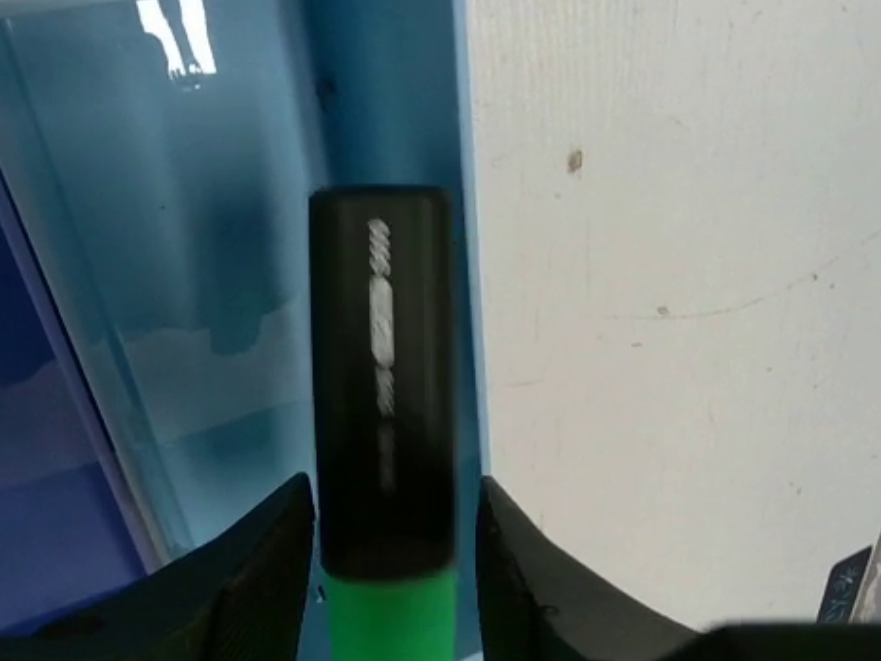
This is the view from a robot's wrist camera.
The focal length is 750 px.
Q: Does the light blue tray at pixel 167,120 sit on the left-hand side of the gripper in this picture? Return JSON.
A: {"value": true}
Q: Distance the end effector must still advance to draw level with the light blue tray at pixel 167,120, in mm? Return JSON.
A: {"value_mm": 76}
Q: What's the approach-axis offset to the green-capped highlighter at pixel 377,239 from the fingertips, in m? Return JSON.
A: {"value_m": 0.016}
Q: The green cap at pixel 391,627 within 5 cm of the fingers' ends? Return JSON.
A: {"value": true}
